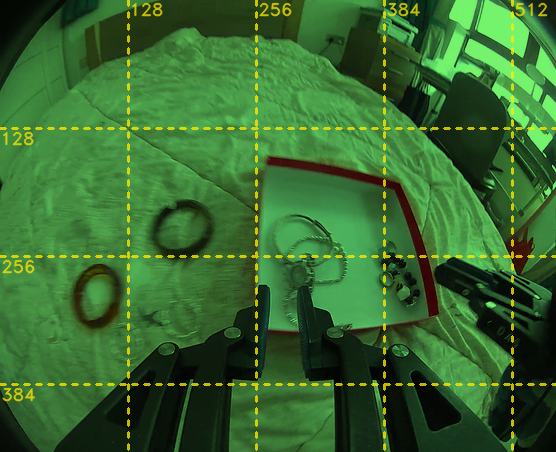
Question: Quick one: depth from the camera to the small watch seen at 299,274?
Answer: 21.8 cm

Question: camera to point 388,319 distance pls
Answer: 21.1 cm

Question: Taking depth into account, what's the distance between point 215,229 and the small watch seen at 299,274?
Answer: 10.4 cm

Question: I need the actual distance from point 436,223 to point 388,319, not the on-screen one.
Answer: 20.1 cm

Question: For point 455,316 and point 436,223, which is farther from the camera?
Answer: Point 436,223

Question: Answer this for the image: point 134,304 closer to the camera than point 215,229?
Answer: Yep

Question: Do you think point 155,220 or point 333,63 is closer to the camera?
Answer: Point 155,220

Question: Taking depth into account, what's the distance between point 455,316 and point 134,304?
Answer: 39.5 cm

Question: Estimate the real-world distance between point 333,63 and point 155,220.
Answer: 190.9 cm

